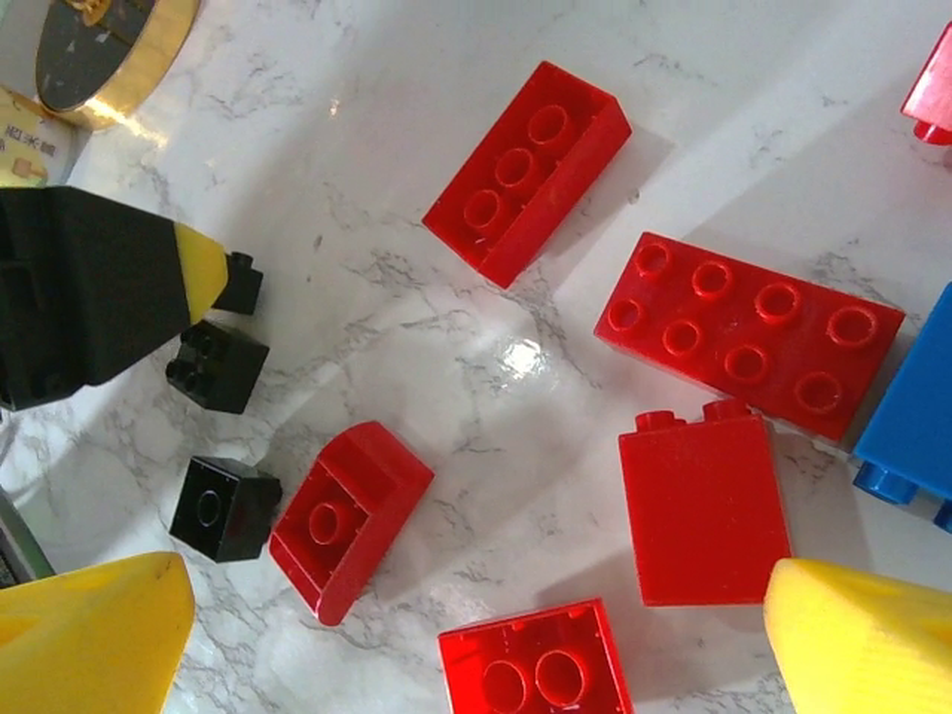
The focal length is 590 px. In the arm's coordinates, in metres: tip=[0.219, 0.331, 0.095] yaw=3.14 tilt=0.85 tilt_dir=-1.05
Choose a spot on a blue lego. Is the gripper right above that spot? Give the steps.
Blue lego: at (903, 446)
Going straight down, the gripper lands at: (628, 564)
Gap right in the picture: about 0.065 m
Gap up in the picture: about 0.023 m
Picture right, in the arm's axes = (cos(yaw), sin(yaw)) = (cos(3.14), sin(3.14)) = (-1.000, 0.002)
Picture up, in the arm's axes = (-sin(yaw), cos(yaw)) = (-0.002, -1.000)
Move = gap right * picture right + gap up * picture up = 0.065 * (-1.000, 0.002) + 0.023 * (-0.002, -1.000) = (-0.065, -0.023) m
Target = tip + move = (0.219, 0.331) + (-0.065, -0.023) = (0.154, 0.308) m
Length of the move = sqrt((-0.065)^2 + (-0.023)^2) = 0.069 m
Lined up (within 0.02 m)? 0.069 >= 0.02, so no
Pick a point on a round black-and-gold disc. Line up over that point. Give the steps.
Round black-and-gold disc: at (104, 58)
Going straight down, the gripper lands at: (628, 564)
Gap right in the picture: about -0.286 m
Gap up in the picture: about 0.281 m
Picture right, in the arm's axes = (cos(yaw), sin(yaw)) = (cos(3.14), sin(3.14)) = (-1.000, 0.002)
Picture up, in the arm's axes = (-sin(yaw), cos(yaw)) = (-0.002, -1.000)
Move = gap right * picture right + gap up * picture up = -0.286 * (-1.000, 0.002) + 0.281 * (-0.002, -1.000) = (0.285, -0.282) m
Target = tip + move = (0.219, 0.331) + (0.285, -0.282) = (0.504, 0.049) m
Length of the move = sqrt(0.285^2 + (-0.282)^2) = 0.401 m
Lined up before the move (within 0.02 m)? 0.401 >= 0.02, so no
